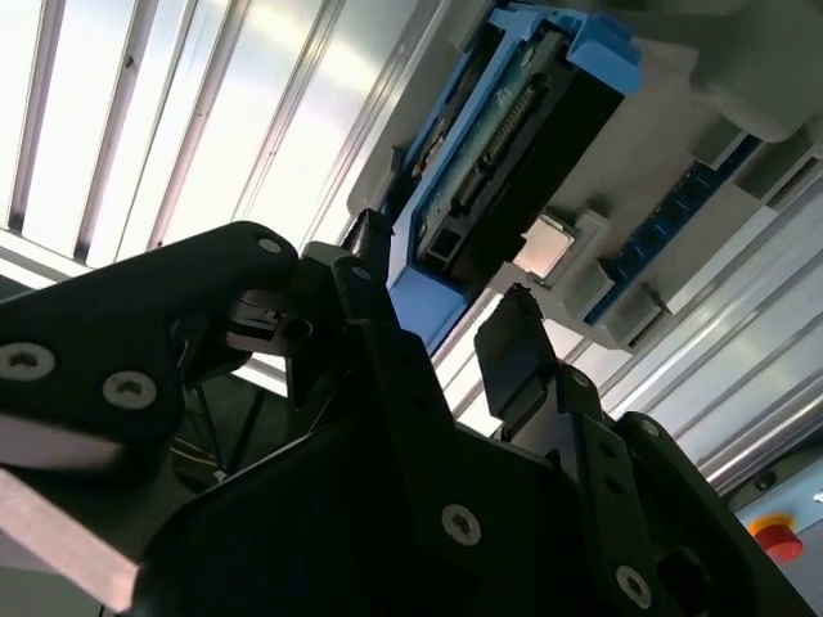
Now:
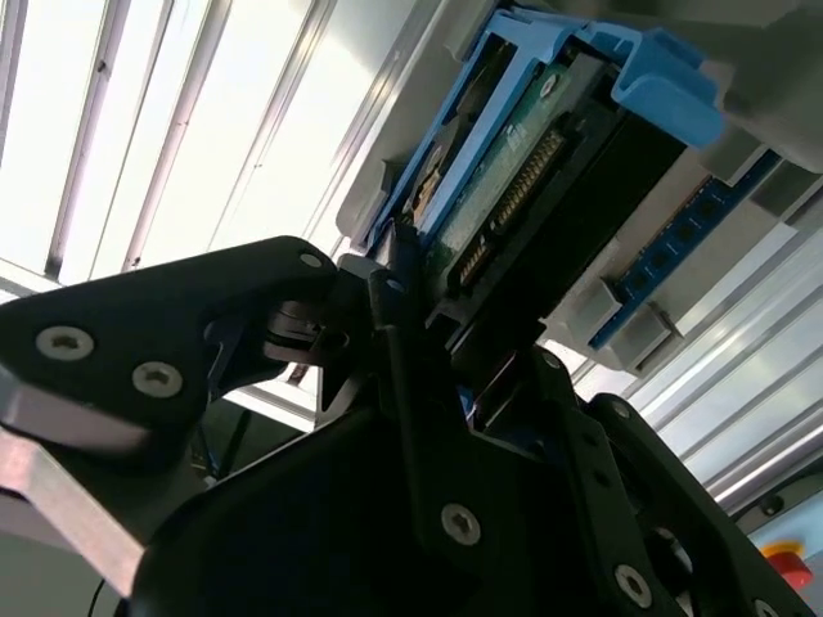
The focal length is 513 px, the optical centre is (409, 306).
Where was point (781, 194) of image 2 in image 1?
[762, 177]
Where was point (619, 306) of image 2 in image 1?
[611, 284]
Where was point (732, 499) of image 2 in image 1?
[726, 476]
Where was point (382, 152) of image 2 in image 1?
[391, 139]
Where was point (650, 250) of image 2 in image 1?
[640, 231]
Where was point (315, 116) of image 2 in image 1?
[327, 106]
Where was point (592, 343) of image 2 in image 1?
[587, 320]
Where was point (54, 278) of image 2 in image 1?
[82, 261]
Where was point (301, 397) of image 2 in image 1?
hidden
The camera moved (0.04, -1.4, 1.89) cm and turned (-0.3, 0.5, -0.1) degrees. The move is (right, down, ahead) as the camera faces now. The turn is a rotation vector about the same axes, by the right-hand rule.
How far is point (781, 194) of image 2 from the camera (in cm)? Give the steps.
Same point in image 1: (762, 177)
Lens distortion: small
With the camera's turn undone = (762, 177) rotated by (0.3, -0.5, 0.1) degrees = (756, 176)
Shift in x = 756 - 781 = -25 px
Pixels from centre = 756 - 409 = 347 px
Depth = (focal length · move right - pixels from centre · move ahead) / shift = (513 · 0.04 - 347 · 1.89) / (-25) = (20.52 - 655.83) / (-25) = -635.31 / (-25) = 25.4 cm
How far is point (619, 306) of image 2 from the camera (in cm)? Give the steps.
Same point in image 1: (611, 284)
Lens distortion: small
With the camera's turn undone = (611, 284) rotated by (0.3, -0.5, 0.1) degrees = (606, 282)
Shift in y = 282 - 306 = -24 px
Pixels from centre = 282 - 306 = -24 px
Depth = (focal length · move down - pixels from centre · move ahead) / shift = (513 · (-1.4) - (-24) · 1.89) / (-24) = (-718.2 - (-45.36)) / (-24) = -672.84 / (-24) = 28.0 cm
